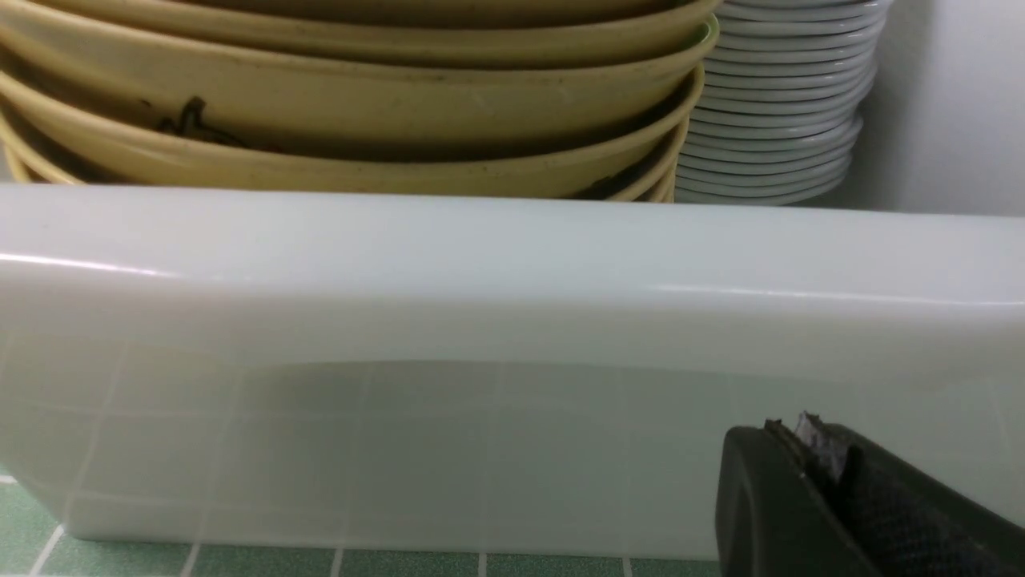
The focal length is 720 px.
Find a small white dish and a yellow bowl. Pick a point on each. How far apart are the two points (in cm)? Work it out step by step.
Small white dish: pixel (734, 41), depth ≈ 32.0 cm
Yellow bowl: pixel (251, 98), depth ≈ 14.6 cm
Gap in the image plane ≈ 16.7 cm
Depth gap = 32.0 - 14.6 = 17.4 cm
Straight-line distance = √(gap in the image plane² + depth gap²) = √(16.7² + 17.4²) = 24.1 cm
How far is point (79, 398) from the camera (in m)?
0.170
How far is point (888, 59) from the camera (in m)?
0.373
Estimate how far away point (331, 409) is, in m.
0.171
